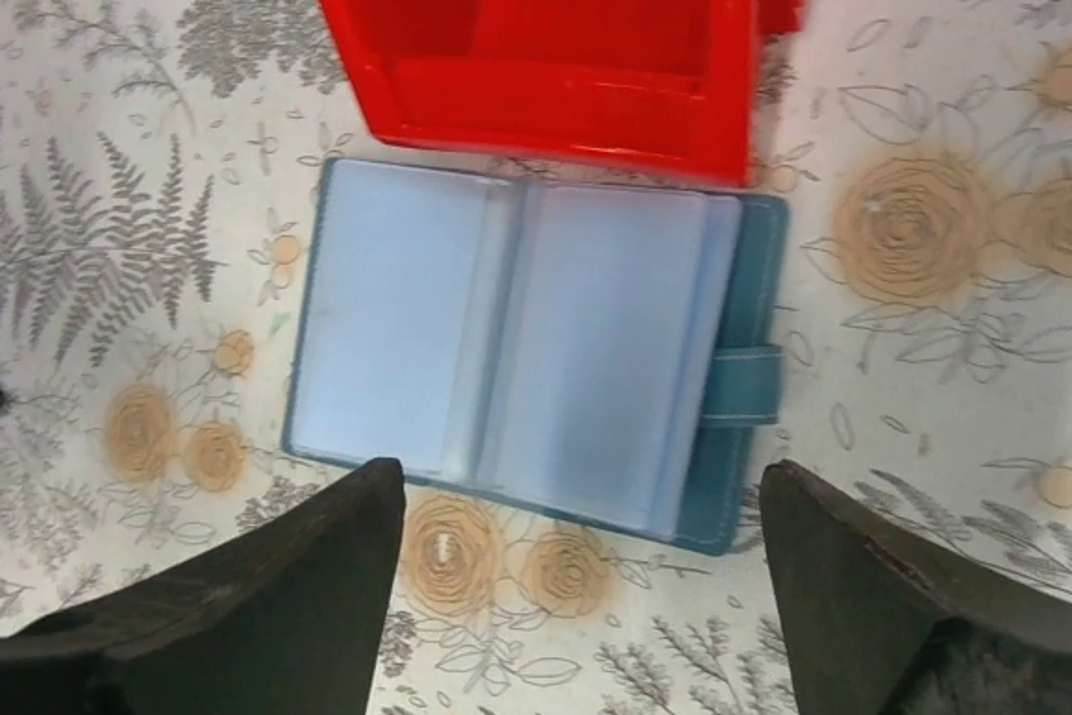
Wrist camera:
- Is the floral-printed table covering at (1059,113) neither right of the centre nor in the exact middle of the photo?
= no
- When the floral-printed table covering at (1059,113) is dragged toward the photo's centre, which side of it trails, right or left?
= right
